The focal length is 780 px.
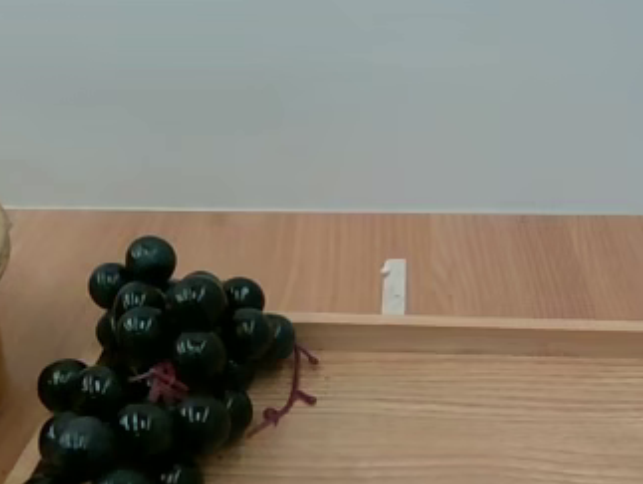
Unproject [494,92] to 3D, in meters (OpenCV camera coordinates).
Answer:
(0.098, -0.083, 0.443)

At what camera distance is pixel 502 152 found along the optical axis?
1.507 feet

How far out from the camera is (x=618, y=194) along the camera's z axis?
0.463 meters

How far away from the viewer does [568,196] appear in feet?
1.534

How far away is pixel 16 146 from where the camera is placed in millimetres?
494

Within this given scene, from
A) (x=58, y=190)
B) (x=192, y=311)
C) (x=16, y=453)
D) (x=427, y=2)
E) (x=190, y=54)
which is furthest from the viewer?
(x=58, y=190)

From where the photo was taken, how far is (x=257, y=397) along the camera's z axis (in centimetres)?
32.2

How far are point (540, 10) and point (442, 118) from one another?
78 millimetres

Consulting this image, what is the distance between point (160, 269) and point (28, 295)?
132 mm

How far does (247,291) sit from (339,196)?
6.72 inches

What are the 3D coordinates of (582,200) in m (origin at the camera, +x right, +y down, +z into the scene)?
(0.159, -0.025, 0.468)

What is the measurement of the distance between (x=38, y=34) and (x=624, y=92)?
329 millimetres

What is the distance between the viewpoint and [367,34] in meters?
0.436

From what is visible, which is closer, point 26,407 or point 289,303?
point 26,407

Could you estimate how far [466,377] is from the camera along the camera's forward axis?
326 millimetres

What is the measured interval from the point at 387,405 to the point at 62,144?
28.3 cm

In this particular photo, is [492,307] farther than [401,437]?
Yes

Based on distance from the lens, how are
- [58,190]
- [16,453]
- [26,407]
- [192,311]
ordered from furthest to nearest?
[58,190] > [26,407] > [16,453] > [192,311]

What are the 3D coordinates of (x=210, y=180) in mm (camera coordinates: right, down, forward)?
(-68, -37, 490)

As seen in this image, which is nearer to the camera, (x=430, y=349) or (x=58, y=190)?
(x=430, y=349)

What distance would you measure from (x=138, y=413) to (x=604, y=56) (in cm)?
31.6

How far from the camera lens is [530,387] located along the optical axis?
0.319 meters

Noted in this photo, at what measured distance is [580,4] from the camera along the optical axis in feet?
1.364
